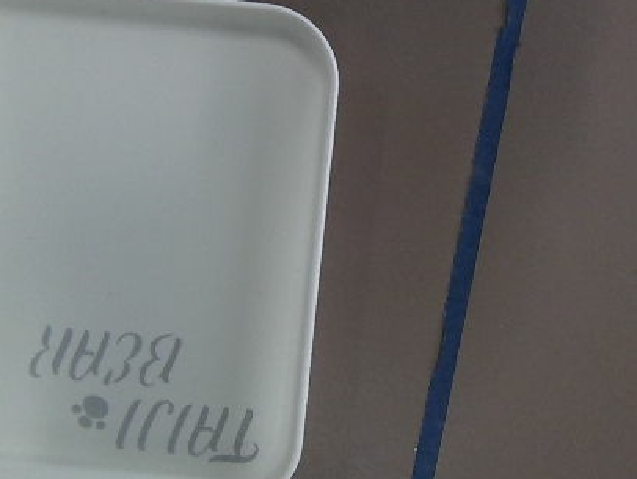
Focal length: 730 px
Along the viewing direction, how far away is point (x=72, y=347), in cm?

The camera is 33.3 cm from point (x=72, y=347).

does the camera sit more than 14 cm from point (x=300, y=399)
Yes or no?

yes

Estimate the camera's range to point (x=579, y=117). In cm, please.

Approximately 32.3 cm.

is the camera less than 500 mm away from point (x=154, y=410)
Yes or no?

yes

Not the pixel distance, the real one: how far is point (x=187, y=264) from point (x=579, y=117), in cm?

Straight line: 19.0 cm.

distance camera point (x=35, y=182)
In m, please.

Depth: 0.327 m.

